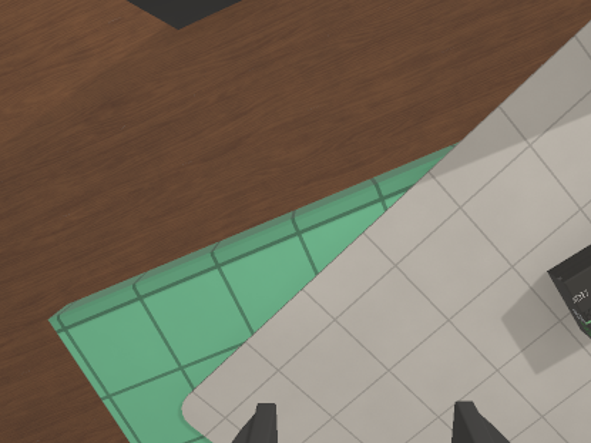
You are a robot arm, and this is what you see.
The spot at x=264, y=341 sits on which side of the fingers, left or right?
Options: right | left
left

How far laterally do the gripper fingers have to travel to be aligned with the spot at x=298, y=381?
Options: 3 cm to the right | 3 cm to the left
3 cm to the left

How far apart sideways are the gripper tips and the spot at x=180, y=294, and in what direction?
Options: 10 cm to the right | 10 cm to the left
10 cm to the left

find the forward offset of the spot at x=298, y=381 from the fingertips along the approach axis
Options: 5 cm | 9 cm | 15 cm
15 cm

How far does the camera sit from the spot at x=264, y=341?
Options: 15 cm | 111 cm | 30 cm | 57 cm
30 cm

